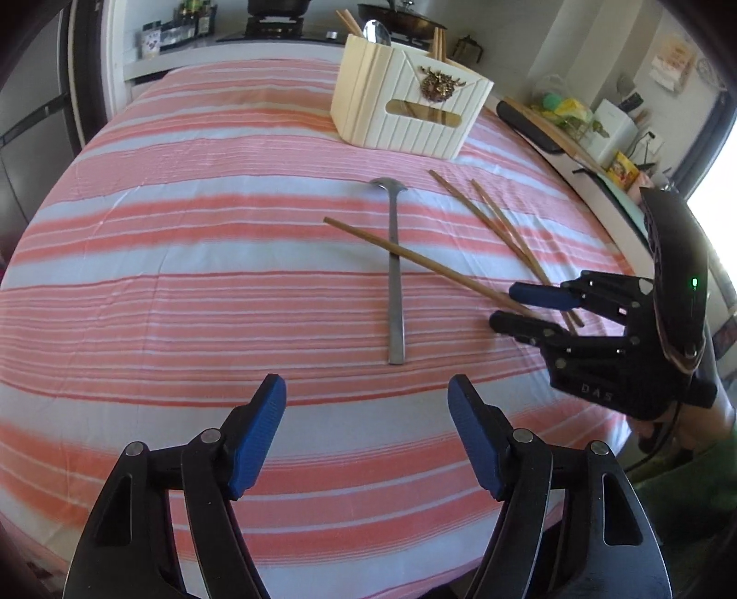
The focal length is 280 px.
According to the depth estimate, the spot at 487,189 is 12.3 inches from the camera.
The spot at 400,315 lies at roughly 7.0 inches from the camera.
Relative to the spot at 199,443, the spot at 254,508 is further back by 1.2 inches.
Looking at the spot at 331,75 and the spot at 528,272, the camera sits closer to the spot at 528,272.
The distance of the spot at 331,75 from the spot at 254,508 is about 26.8 inches.
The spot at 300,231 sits 7.7 inches from the camera.
